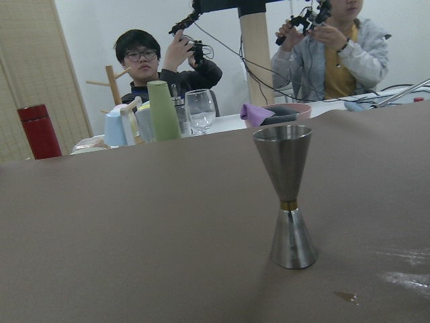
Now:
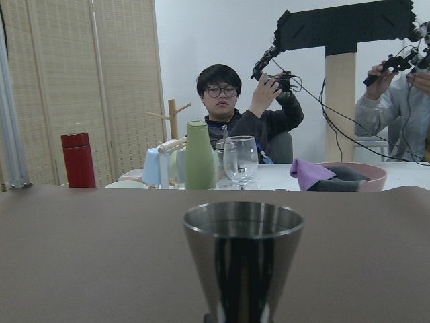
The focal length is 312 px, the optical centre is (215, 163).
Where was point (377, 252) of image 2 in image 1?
[332, 148]
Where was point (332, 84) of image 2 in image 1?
[249, 40]
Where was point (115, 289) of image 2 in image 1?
[170, 203]
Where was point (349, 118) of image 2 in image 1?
[269, 69]
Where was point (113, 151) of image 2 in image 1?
hidden
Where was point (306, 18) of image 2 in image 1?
out of view
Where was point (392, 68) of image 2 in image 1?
[296, 26]
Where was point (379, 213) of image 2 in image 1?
[321, 129]
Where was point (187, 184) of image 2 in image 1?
[157, 137]
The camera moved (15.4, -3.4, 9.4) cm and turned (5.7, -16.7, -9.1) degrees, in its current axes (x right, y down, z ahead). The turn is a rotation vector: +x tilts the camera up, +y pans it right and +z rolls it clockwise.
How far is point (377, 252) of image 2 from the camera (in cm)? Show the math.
Match in image 1: (332, 148)
Lens distortion: small
Without the rotation = (332, 148) rotated by (-5.7, 16.7, 9.1) degrees = (451, 209)
Parallax in x = 451 - 377 = 74 px
Pixels from centre = 451 - 215 = 236 px
Depth = (focal length · move right - pixels from centre · move ahead) / parallax = (312 · 15.4 - 236 · 9.4) / 74 = (4804.8 - 2218.4) / 74 = 2586.4 / 74 = 35.0 cm
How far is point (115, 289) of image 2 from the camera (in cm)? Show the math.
Match in image 1: (170, 203)
Lens distortion: small
Without the rotation = (170, 203) rotated by (-5.7, 16.7, 9.1) degrees = (253, 235)
Parallax in x = 253 - 115 = 138 px
Pixels from centre = 253 - 215 = 38 px
Depth = (focal length · move right - pixels from centre · move ahead) / parallax = (312 · 15.4 - 38 · 9.4) / 138 = (4804.8 - 357.2) / 138 = 4447.6 / 138 = 32.2 cm
